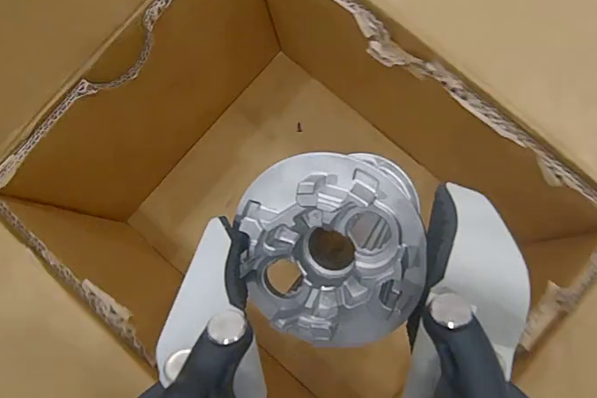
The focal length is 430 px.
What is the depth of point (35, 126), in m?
0.244
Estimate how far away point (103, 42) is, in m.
0.247
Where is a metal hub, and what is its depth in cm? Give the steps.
Location: (346, 218)
Opposite edges: (330, 152), (330, 345)
Size in pixels = 345 - 152 = 193 px
Real size ≈ 5.6 cm
Depth = focal length · real size / size in pixels = 430 · 5.6 / 193 = 12.5 cm
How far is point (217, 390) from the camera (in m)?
0.077
